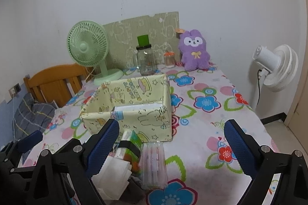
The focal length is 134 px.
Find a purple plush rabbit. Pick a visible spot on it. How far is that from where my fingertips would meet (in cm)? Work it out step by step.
Where the fingertips would meet: at (172, 119), depth ≈ 12.9 cm
Purple plush rabbit: at (195, 50), depth ≈ 59.6 cm
Forward = object depth − fingertip depth = 59.6 − 12.9 = 46.7 cm
Right of the fingertips ≈ 10.9 cm
Down from the fingertips ≈ -18.6 cm
Straight-line distance = √(forward² + right² + down²) = √(46.7² + 10.9² + (-18.6)²) = 51.4 cm
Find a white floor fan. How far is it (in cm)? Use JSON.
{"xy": [274, 66], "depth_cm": 56.4}
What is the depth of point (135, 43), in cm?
69.6
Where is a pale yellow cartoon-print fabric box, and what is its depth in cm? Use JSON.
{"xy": [133, 105], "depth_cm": 38.9}
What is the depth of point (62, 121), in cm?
35.6
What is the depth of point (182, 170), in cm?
21.0
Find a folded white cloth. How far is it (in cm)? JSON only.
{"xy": [113, 175], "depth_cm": 15.4}
